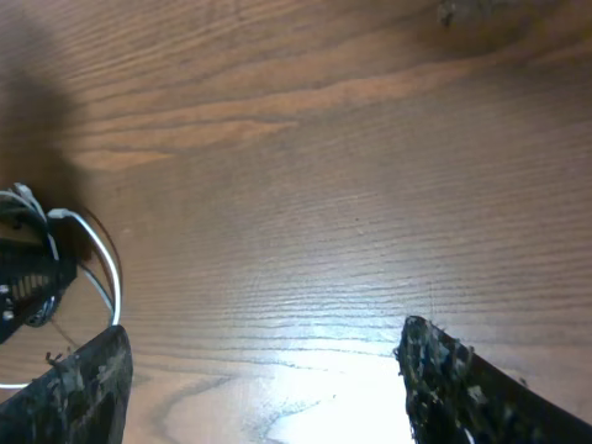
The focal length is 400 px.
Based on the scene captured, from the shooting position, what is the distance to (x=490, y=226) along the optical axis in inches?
9.97

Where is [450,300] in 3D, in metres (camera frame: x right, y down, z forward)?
(0.096, 0.049, 0.262)

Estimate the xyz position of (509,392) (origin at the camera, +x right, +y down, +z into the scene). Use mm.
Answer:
(33, 26, 65)

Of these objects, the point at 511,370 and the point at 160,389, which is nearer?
the point at 511,370

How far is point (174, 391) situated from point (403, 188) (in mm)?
243

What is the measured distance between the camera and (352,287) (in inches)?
10.96

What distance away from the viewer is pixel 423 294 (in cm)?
26.6

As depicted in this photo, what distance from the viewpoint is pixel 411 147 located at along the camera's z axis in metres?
0.261

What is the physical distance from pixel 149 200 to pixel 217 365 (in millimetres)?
144

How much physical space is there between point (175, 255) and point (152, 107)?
12.1cm

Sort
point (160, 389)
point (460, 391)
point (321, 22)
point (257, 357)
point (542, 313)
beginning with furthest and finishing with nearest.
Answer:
point (160, 389) > point (257, 357) > point (321, 22) > point (542, 313) > point (460, 391)

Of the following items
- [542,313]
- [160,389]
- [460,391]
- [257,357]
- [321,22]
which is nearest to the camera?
[460,391]

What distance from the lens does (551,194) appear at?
0.798 ft

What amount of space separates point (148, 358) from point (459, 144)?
0.288m

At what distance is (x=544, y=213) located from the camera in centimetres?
24.5

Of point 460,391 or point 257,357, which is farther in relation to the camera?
point 257,357

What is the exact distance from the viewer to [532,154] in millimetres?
244

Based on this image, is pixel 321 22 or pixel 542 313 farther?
pixel 321 22

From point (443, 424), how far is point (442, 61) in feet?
0.744

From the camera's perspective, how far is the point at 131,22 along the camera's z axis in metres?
0.311

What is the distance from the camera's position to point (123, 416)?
0.090 meters

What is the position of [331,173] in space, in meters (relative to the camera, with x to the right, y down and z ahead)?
(0.023, -0.033, 0.277)

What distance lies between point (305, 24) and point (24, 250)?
0.906 ft
